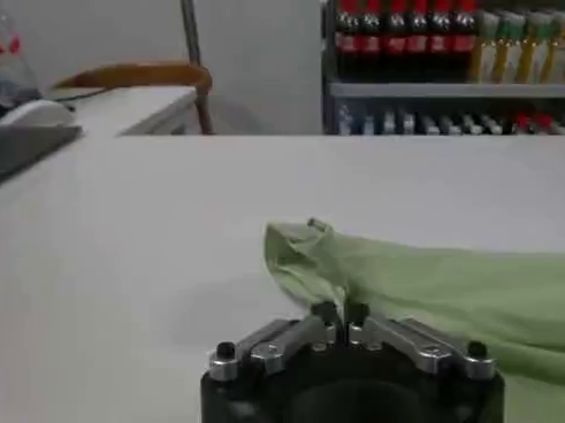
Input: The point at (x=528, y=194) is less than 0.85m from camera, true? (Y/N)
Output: Y
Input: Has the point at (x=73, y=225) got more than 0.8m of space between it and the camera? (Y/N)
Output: N
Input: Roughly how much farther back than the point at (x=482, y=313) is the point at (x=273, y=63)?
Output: Around 1.535m
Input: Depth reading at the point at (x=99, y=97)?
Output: Around 0.901m
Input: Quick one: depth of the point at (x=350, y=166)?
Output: Around 0.465m
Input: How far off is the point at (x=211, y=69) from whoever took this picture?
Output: Around 1.841m
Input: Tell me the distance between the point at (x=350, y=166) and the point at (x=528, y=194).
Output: Around 0.199m
